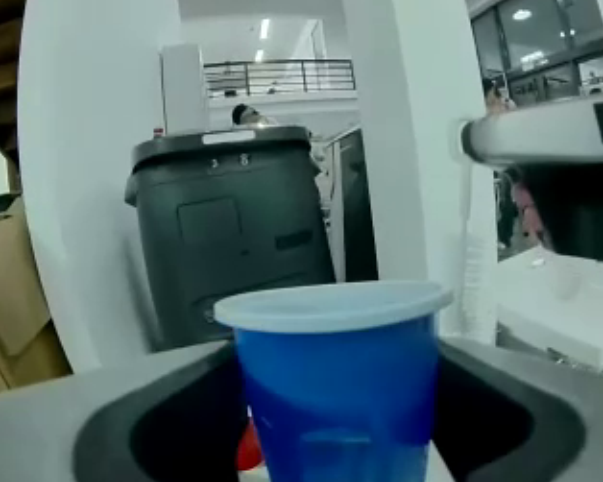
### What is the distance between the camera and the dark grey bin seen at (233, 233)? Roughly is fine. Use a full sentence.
The z-distance from the camera to the dark grey bin seen at (233, 233) is 0.74m.

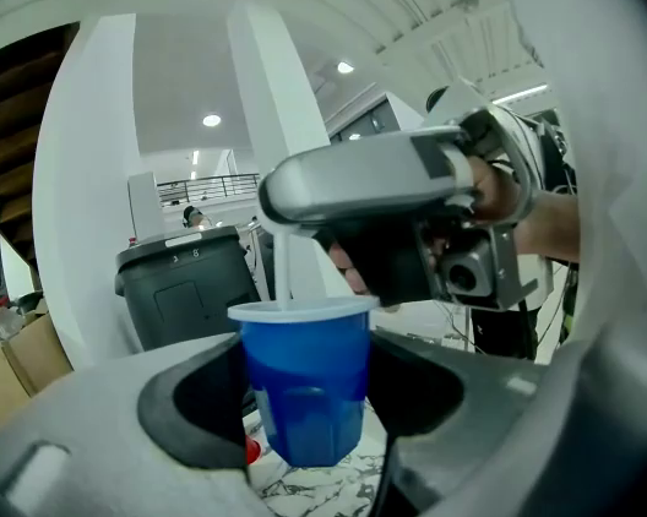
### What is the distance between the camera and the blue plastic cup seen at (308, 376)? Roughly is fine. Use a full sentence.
The z-distance from the camera to the blue plastic cup seen at (308, 376) is 0.08m.

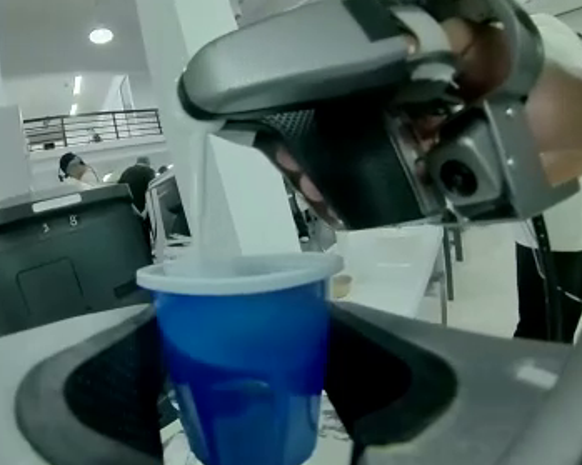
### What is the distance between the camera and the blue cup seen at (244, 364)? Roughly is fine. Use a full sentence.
The z-distance from the camera to the blue cup seen at (244, 364) is 0.09m.

